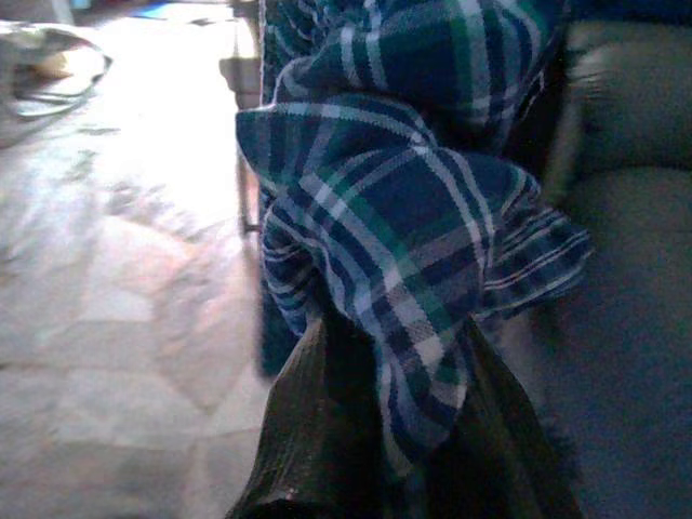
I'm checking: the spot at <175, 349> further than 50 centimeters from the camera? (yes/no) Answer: yes
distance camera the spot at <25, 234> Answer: 112.7 centimeters
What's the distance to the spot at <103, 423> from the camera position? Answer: 81.6 centimeters
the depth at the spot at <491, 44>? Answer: 6.7 centimeters
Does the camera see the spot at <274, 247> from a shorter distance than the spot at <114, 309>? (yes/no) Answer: yes
